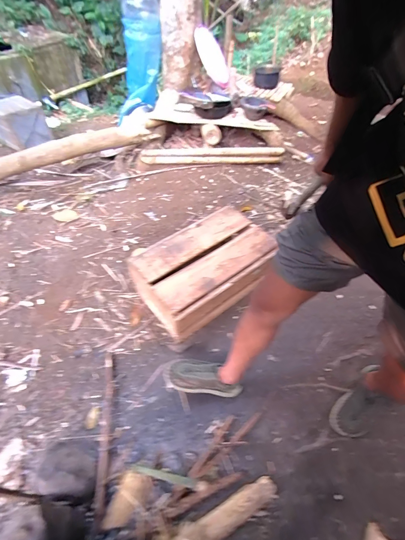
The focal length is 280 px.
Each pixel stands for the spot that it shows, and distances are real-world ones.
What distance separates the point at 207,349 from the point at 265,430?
0.337 meters

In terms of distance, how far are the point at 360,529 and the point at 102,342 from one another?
986 millimetres

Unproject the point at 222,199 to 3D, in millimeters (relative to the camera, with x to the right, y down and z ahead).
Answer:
(124, -428, 1707)

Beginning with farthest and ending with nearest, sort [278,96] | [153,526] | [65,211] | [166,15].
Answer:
[278,96], [166,15], [65,211], [153,526]

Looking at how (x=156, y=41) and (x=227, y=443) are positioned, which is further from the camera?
(x=156, y=41)

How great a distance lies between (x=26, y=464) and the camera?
0.829 metres

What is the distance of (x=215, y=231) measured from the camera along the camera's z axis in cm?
123.0

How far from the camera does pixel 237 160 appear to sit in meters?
1.897

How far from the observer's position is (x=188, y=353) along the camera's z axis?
108.2cm

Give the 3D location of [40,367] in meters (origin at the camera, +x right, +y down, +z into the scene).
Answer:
(-0.592, 0.359, 1.031)

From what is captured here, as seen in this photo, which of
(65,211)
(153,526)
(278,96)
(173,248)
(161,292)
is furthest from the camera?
(278,96)

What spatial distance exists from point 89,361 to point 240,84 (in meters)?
2.133

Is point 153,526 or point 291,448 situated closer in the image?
point 153,526

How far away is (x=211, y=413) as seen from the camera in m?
0.947

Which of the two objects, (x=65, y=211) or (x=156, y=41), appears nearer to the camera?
(x=65, y=211)

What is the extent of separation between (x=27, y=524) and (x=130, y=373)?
18.47 inches

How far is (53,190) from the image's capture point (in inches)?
70.96

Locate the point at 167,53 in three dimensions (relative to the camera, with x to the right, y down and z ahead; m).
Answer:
(-0.238, -1.491, 1.938)

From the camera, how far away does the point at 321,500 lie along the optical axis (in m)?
0.819

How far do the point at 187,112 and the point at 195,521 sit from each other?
2081 mm

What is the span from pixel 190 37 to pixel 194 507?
98.54 inches

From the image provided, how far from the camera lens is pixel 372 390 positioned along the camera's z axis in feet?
3.029

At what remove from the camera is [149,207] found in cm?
165.9
